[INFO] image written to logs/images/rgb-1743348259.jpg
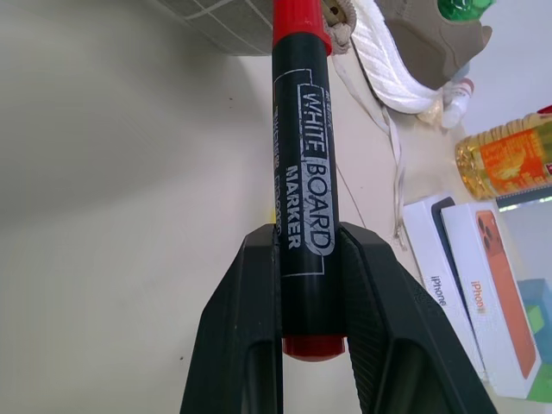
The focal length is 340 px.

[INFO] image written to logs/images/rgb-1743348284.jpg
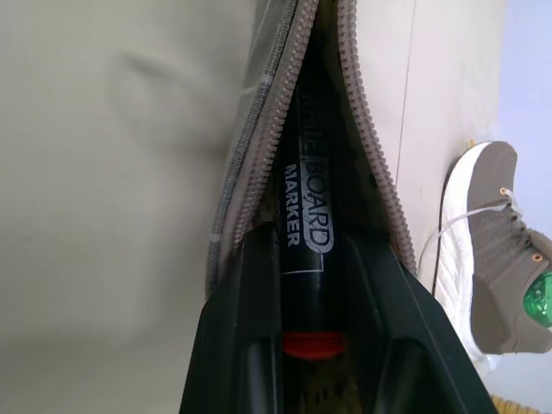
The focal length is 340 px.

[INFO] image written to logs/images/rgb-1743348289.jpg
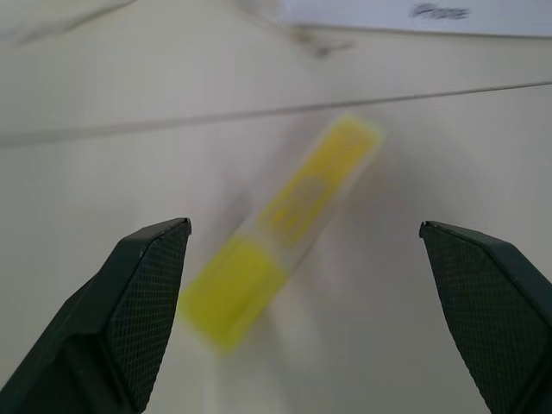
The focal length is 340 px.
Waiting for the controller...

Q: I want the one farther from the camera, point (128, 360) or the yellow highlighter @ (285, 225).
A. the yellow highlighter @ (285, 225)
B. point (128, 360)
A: A
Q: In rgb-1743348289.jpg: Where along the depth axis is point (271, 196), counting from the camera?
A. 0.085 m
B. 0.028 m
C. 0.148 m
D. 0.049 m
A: C
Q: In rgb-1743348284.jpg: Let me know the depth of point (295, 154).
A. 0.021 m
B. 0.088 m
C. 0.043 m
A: B
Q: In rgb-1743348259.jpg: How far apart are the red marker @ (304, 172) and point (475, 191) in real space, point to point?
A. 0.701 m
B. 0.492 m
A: B
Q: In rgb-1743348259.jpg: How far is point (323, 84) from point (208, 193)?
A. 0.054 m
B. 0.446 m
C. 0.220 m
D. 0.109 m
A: D
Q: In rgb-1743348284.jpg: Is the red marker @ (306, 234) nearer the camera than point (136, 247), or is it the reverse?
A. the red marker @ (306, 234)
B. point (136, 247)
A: A
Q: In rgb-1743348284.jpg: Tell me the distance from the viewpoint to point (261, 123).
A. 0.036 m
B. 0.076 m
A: B
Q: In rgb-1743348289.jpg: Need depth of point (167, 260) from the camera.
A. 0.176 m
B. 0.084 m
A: B
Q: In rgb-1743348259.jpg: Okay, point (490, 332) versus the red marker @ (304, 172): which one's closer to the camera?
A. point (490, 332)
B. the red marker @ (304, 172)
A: B
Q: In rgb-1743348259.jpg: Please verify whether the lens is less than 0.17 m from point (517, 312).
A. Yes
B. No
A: B
